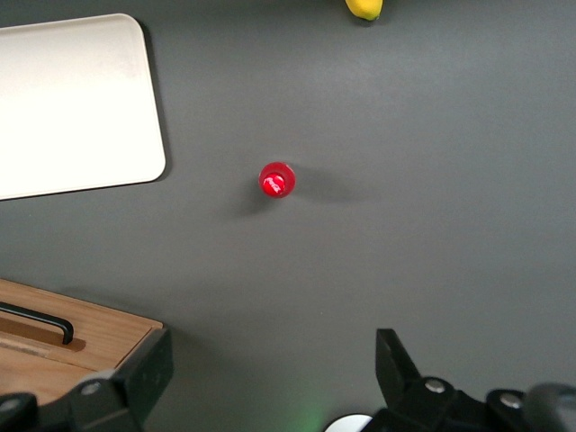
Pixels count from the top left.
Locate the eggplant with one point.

I can't find the eggplant in this picture.

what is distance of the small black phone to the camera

I'd need a view that shows the small black phone, and this one doesn't.

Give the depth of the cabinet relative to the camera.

About 21.9 inches

